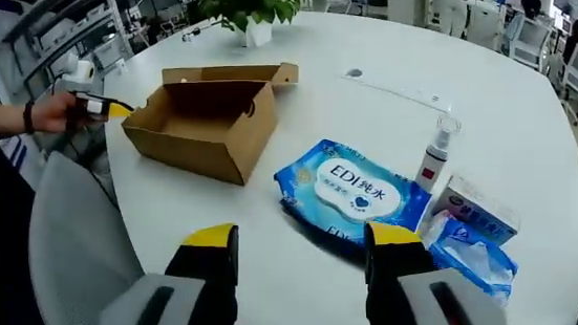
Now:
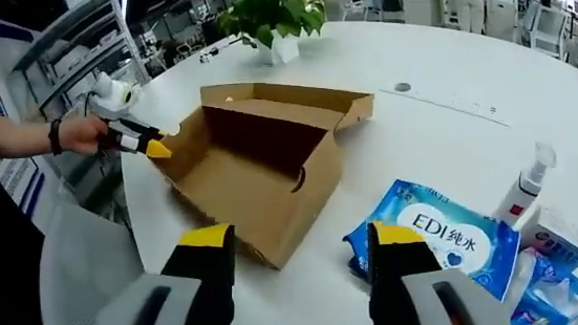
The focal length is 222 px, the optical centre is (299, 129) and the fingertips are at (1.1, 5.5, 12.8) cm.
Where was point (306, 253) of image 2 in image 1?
[247, 190]
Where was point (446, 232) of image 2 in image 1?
[358, 181]
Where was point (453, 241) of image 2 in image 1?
[363, 189]
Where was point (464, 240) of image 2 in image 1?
[373, 190]
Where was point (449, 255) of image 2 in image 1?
[357, 198]
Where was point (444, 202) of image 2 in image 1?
[361, 160]
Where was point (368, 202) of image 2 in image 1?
[296, 153]
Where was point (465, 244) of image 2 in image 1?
[374, 193]
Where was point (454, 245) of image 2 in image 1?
[364, 192]
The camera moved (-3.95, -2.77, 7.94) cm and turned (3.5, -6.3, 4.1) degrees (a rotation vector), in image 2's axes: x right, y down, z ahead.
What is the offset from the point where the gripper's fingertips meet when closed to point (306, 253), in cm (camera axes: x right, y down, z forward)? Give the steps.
Match in image 1: (247, 190)
Lens distortion: too large to triangulate
Estimated depth ≈ 23.0 cm
Right of the camera ≈ 0.8 cm
Down from the camera ≈ 14.5 cm
Offset = (right, down, depth) - fingertips = (0.8, 14.5, 23.0) - (1.1, 5.5, 12.8) = (-0.3, 9.0, 10.2) cm
Would the fingertips close on that exact spot? no
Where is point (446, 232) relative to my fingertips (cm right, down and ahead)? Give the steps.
Match in image 1: (358, 181)
Lens distortion: too large to triangulate
Estimated depth ≈ 16.3 cm
Right of the camera ≈ 14.2 cm
Down from the camera ≈ 10.0 cm
Offset = (right, down, depth) - fingertips = (14.2, 10.0, 16.3) - (1.1, 5.5, 12.8) = (13.1, 4.5, 3.5) cm
Would the fingertips close on that exact spot? no
